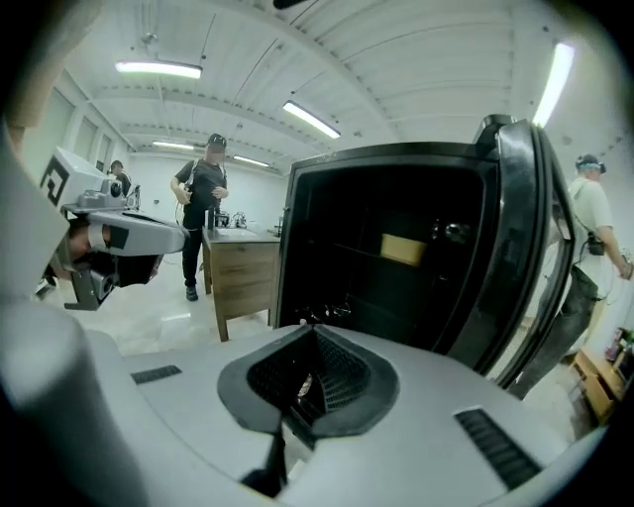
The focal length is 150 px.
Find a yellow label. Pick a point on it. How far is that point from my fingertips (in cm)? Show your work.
Where the fingertips would meet: at (310, 320), depth ~ 10.7 cm
Yellow label: at (403, 247), depth ~ 30.2 cm
Forward = object depth - fingertip depth = 30.2 - 10.7 = 19.5 cm
Right of the fingertips ~ 19.2 cm
Down from the fingertips ~ -6.0 cm
Total distance = sqrt(forward**2 + right**2 + down**2) = sqrt(19.5**2 + 19.2**2 + (-6.0)**2) = 28.0 cm
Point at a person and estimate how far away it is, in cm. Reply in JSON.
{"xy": [200, 212], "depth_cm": 115.9}
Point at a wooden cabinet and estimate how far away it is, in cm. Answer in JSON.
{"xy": [243, 272], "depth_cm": 89.9}
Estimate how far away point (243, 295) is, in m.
0.933
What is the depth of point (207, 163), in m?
1.112
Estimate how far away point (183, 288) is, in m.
1.355
